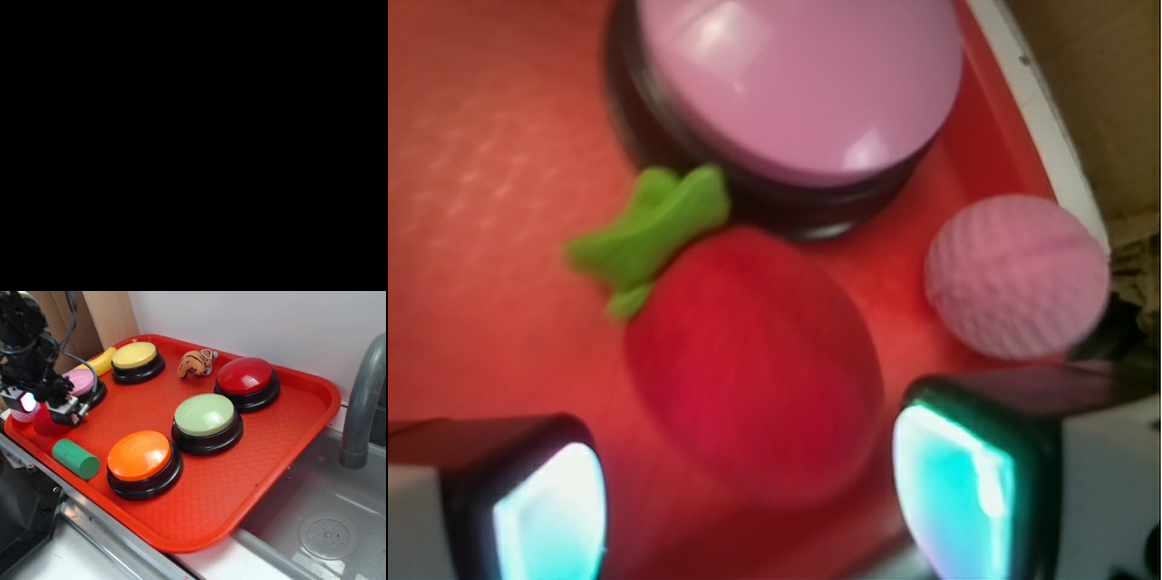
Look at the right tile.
Q: Before I do anything, I need to know how wide the pink textured ball @ 1017,278 is.
A: Approximately 3.8 centimetres
Q: Okay, the fuzzy red strawberry toy @ 752,364 versus the red tray @ 498,181: which one's closer to the camera?
A: The fuzzy red strawberry toy
